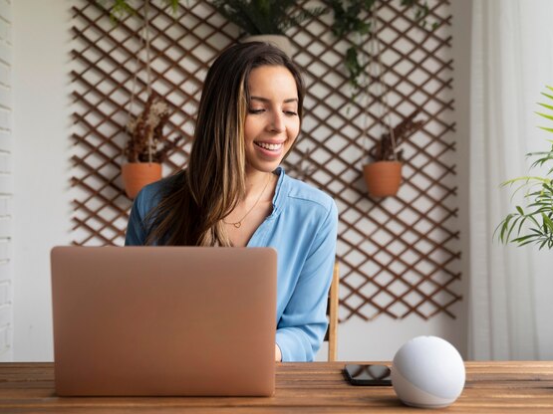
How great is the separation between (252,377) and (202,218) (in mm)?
568

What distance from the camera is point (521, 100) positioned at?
2486mm

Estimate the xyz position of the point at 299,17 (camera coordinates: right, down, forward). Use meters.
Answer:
(0.10, -0.80, 2.98)

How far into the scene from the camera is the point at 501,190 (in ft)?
8.56

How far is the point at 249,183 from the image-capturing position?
147 centimetres

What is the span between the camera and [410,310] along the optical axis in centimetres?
306

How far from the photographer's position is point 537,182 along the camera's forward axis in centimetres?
229

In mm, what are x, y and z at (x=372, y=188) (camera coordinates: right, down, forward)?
(401, -77, 2946)

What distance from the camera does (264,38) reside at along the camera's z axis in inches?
110

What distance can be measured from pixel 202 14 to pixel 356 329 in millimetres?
1521

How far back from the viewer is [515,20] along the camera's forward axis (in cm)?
252

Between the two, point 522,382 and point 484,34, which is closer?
point 522,382

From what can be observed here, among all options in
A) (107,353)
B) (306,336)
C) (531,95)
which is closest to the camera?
(107,353)

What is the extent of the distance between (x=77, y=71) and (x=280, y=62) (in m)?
1.88

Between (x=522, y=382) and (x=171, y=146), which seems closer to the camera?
(x=522, y=382)

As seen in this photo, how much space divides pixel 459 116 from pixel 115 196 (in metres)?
1.53

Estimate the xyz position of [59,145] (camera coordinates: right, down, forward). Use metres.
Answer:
(-0.93, -0.26, 3.02)

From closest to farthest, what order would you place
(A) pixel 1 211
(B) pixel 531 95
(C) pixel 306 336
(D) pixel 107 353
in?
1. (D) pixel 107 353
2. (C) pixel 306 336
3. (B) pixel 531 95
4. (A) pixel 1 211

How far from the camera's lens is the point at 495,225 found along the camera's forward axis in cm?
265

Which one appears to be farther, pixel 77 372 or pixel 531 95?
pixel 531 95

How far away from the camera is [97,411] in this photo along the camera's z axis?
82 cm

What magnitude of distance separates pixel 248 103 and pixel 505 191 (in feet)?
5.04

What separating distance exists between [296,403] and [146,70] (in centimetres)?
240
